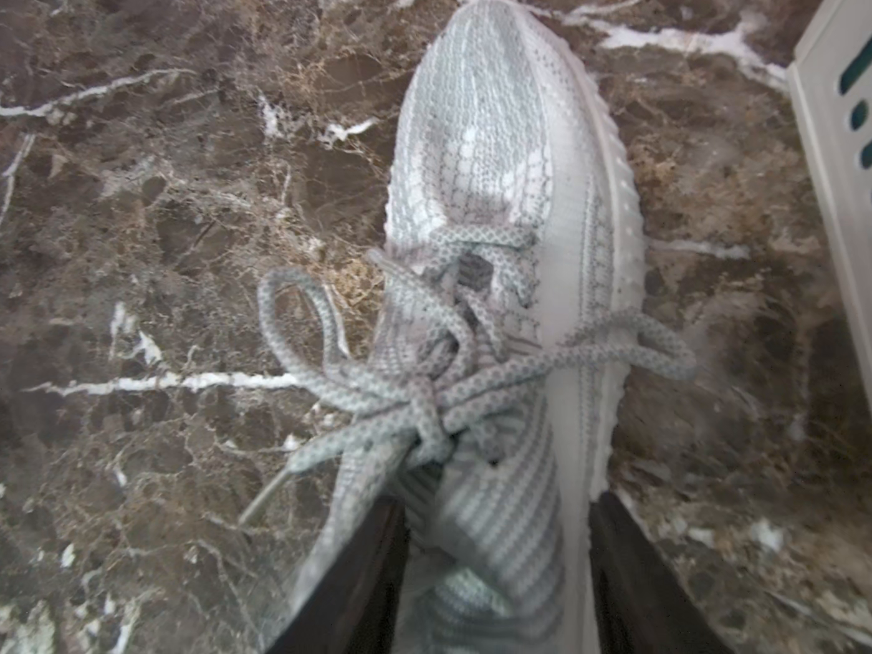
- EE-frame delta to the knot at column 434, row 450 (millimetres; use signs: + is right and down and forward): (-13, -14, 6)
